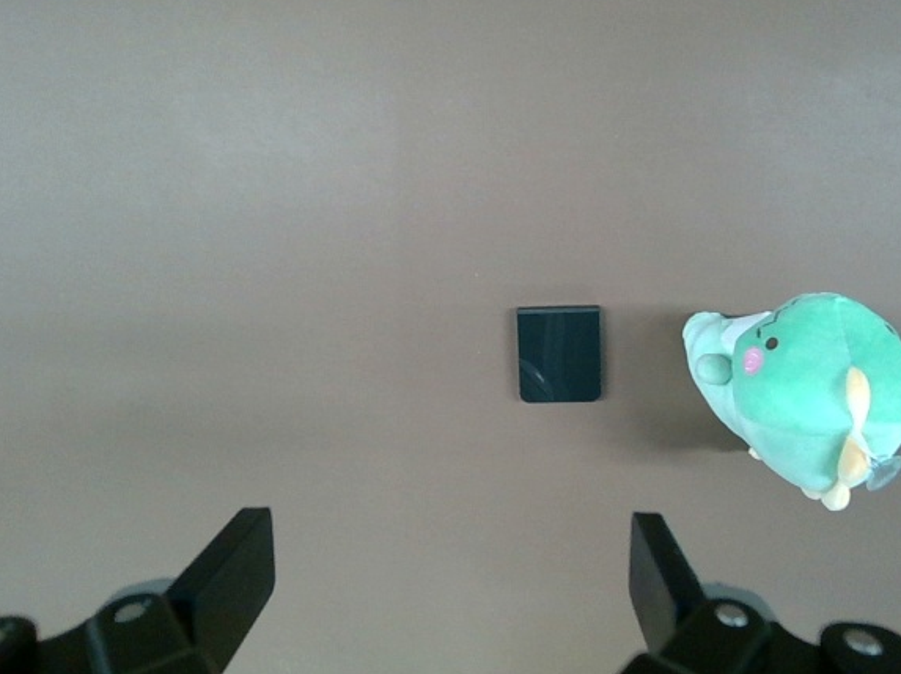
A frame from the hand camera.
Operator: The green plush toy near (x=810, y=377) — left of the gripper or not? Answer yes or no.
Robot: no
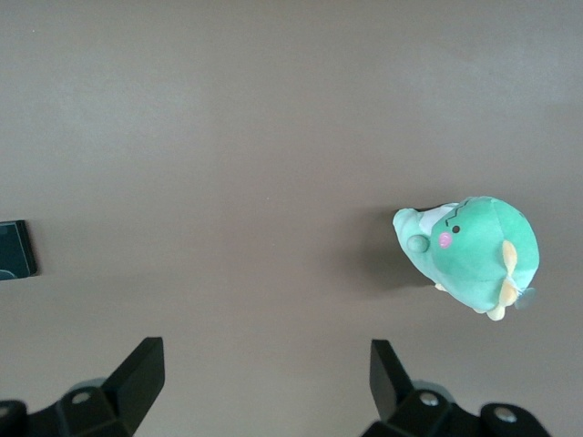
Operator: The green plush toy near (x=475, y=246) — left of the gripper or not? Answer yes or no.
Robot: no
